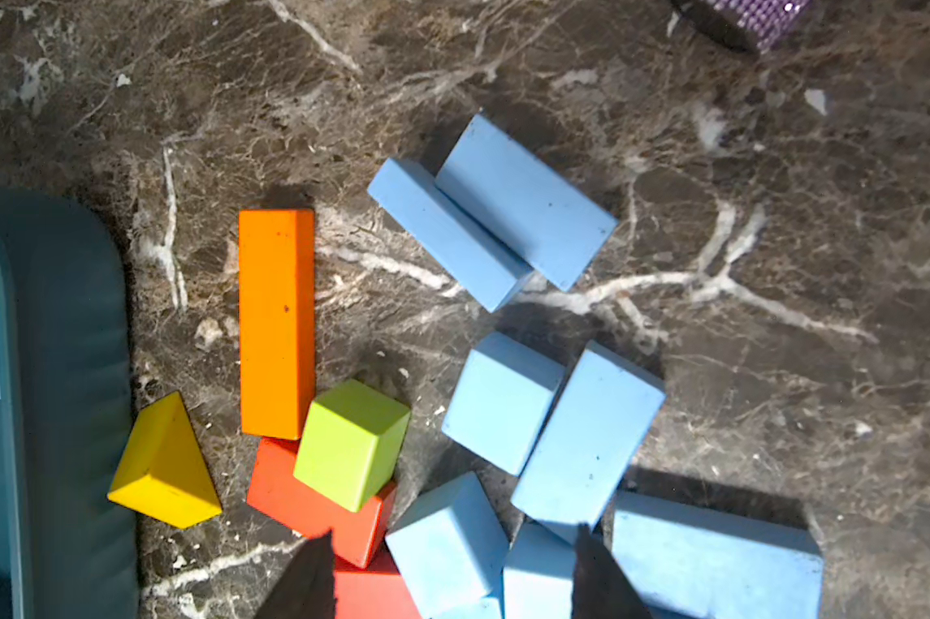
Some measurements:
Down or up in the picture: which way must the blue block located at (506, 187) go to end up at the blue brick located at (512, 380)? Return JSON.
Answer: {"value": "down"}
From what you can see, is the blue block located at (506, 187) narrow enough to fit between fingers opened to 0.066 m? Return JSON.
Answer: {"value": true}
